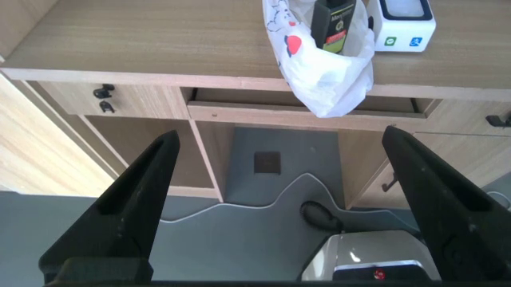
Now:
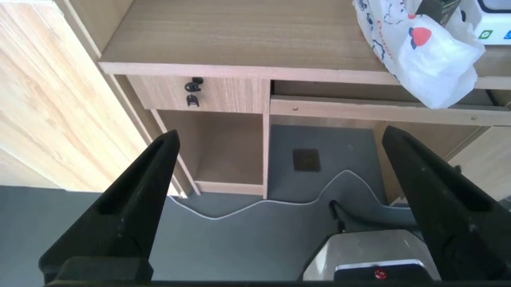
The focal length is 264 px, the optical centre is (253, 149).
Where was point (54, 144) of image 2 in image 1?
out of view
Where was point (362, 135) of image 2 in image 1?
[325, 138]
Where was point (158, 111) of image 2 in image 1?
[85, 116]
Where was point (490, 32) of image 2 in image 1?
[394, 39]
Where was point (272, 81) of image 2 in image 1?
[185, 88]
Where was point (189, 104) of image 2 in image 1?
[104, 110]
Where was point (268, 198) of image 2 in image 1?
[225, 202]
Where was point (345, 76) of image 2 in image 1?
[247, 83]
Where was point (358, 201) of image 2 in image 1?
[315, 205]
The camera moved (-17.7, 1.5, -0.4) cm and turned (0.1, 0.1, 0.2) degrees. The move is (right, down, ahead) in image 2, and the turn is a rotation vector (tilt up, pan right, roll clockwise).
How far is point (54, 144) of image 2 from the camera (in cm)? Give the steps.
Match in image 1: out of view, so can't triangulate
Depth by eye ≈ 74.4 cm
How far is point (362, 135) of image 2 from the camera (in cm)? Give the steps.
Match in image 1: (325, 138)
Lens distortion: small
With the camera's turn undone = (325, 138) rotated by (-0.1, -0.1, -0.2) degrees = (324, 138)
Parallax in x = 324 - 362 = -38 px
Pixels from centre = 324 - 253 = 71 px
Depth = (focal length * move right - pixels from centre * move ahead) / parallax = (264 * (-17.7) - 71 * (-0.4)) / (-38) = (-4672.8 - (-28.4)) / (-38) = -4644.4 / (-38) = 122.2 cm
